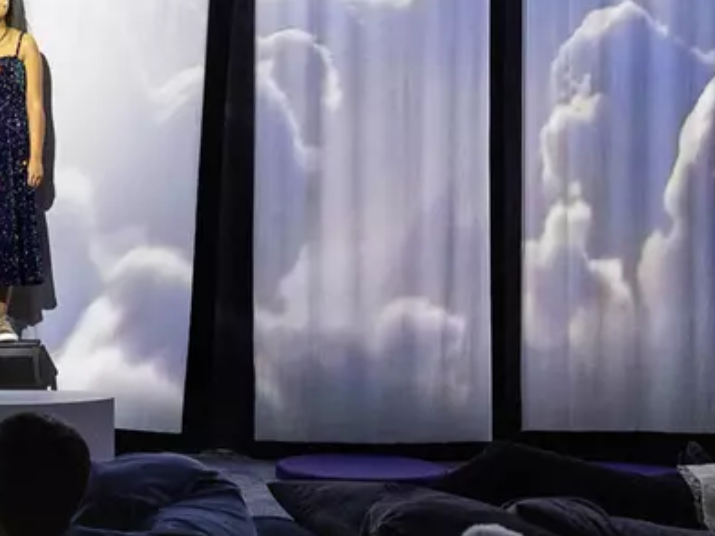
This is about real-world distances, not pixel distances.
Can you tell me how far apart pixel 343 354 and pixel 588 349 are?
31.4 inches

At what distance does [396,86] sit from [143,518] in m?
2.97

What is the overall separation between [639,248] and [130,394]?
177cm

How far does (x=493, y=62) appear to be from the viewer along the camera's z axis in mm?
5351

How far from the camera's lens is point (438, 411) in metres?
5.34

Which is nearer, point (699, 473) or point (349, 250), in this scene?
point (699, 473)

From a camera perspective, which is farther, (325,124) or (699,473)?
(325,124)

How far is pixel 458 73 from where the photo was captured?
5.33m

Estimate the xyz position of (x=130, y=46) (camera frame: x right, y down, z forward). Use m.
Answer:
(-0.79, -0.78, 5.32)

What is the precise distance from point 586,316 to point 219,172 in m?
1.30

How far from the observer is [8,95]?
4.98 metres

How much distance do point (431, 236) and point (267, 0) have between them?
3.18 ft

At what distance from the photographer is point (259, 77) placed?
5.25 metres

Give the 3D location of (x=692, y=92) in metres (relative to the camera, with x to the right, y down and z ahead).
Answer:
(1.07, -0.58, 5.41)

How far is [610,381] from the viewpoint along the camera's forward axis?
5.41 metres

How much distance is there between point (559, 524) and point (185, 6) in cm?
275

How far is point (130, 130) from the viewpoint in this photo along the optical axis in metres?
5.34

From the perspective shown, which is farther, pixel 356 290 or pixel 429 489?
pixel 356 290

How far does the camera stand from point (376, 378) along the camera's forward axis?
5.32 meters

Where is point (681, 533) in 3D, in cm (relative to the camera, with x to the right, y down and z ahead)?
(61, 52, 321)

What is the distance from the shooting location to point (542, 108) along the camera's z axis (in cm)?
538
